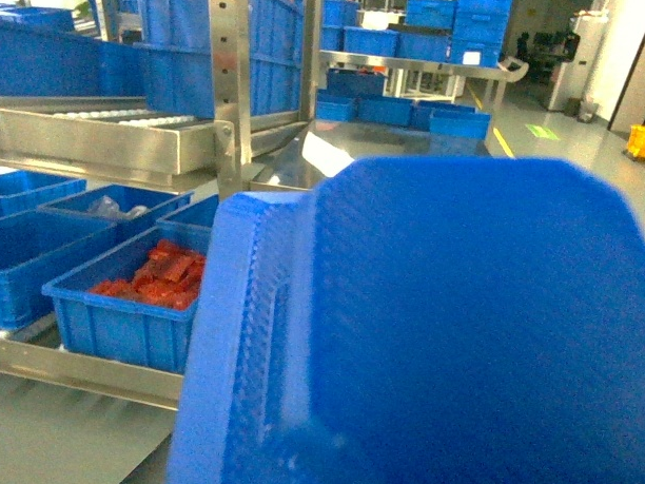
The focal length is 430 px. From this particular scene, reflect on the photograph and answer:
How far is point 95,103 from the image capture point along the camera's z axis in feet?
3.72

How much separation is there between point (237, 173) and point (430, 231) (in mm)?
790

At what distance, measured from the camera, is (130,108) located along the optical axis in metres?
1.26

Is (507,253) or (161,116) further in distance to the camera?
(161,116)

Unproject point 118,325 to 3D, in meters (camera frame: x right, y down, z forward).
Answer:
(-0.445, 0.183, 0.939)

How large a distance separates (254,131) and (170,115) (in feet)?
1.04

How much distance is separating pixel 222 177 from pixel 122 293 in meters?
0.49

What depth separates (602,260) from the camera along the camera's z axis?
6.0cm

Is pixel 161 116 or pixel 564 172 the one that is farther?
pixel 161 116

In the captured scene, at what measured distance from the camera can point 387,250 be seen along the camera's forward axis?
0.06 meters

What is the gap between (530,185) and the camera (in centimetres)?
6.4

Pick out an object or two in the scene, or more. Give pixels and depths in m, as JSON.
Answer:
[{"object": "stainless bottom shelf", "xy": [66, 363], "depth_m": 0.972}]

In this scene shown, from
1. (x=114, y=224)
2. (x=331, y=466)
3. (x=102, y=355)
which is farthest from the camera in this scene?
(x=114, y=224)

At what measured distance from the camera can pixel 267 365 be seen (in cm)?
7.1

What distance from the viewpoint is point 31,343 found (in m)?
1.05

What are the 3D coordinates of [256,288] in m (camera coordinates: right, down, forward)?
(-0.013, 0.009, 0.083)

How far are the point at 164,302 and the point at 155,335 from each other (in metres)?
0.17

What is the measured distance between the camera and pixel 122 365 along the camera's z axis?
94.1 centimetres
